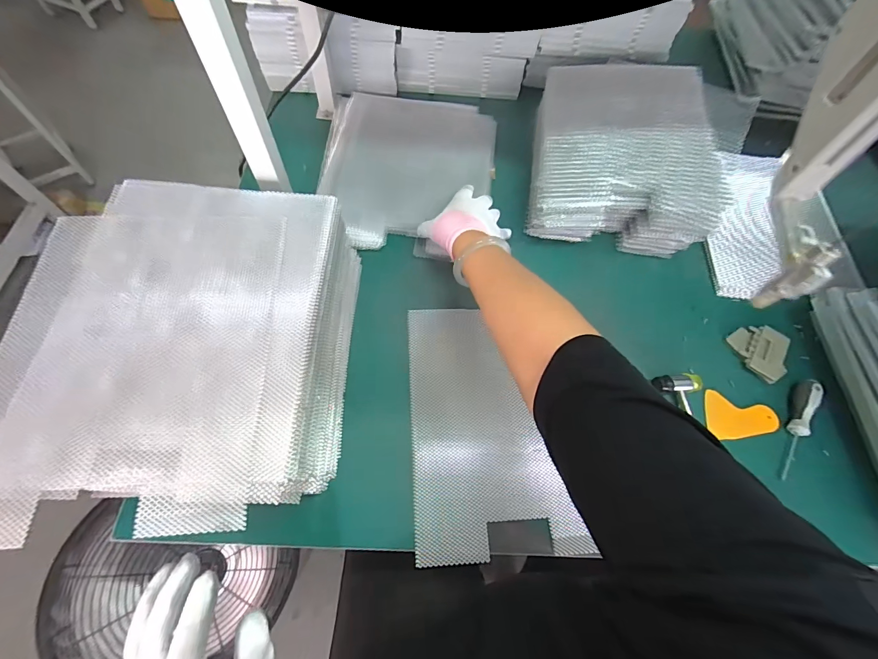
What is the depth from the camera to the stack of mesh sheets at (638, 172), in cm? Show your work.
Edge pixels: (533, 144), (742, 144)
True size across the view ≈ 35.1 cm
Size in pixels = 742 - 533 = 209 px
Focal length ≈ 380 px
Distance from the camera = focal length * true size / size in pixels = 380 * 35.1 / 209 = 63.8 cm
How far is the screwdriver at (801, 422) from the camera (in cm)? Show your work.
Edge pixels: (810, 379), (784, 480)
True size across the view ≈ 14.4 cm
Size in pixels = sqrt((810 - 784)^2 + (480 - 379)^2) = 104 px
Distance from the camera = focal length * true size / size in pixels = 380 * 14.4 / 104 = 52.6 cm
